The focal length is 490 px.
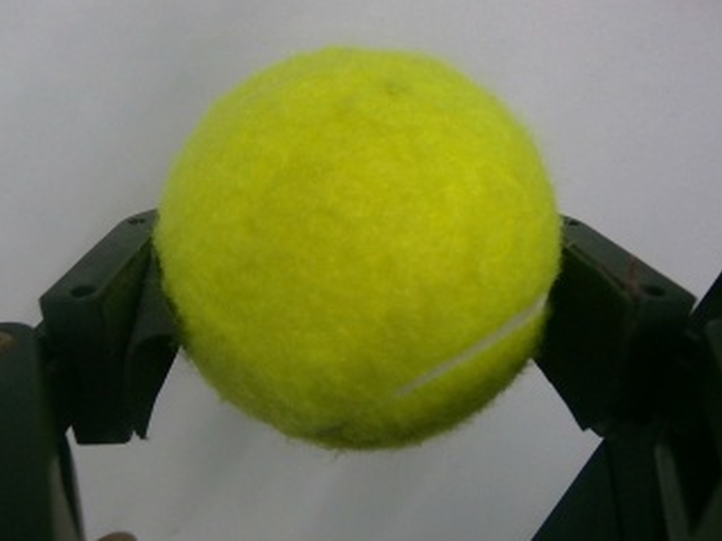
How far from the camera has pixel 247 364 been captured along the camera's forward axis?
0.248 ft

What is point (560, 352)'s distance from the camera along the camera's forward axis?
0.324 feet

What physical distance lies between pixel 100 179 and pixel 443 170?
0.429ft

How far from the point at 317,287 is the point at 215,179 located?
2.5 centimetres

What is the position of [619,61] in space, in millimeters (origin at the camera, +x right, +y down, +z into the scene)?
(93, -76, 184)

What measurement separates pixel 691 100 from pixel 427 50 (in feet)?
0.331

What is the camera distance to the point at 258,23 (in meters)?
0.163

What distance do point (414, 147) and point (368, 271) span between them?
0.069 feet

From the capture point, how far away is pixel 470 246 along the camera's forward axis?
2.96 inches

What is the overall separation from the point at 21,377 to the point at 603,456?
0.203 m

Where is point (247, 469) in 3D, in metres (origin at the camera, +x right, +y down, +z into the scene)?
(-0.041, 0.071, 0.171)

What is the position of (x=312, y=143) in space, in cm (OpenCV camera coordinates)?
(-0.8, -2.0, 7.5)

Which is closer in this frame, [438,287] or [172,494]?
[438,287]

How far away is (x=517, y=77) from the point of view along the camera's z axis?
0.586ft

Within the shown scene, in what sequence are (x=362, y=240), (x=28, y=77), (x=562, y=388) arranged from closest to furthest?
1. (x=362, y=240)
2. (x=562, y=388)
3. (x=28, y=77)

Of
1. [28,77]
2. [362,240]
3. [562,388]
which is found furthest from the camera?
[28,77]

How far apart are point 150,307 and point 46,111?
11.5 cm

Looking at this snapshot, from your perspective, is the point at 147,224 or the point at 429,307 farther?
the point at 147,224

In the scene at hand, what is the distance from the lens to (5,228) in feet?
0.505

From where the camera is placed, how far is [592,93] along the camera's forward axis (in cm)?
18.3

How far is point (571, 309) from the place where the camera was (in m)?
0.095

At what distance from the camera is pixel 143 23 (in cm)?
15.7

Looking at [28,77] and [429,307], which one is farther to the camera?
[28,77]
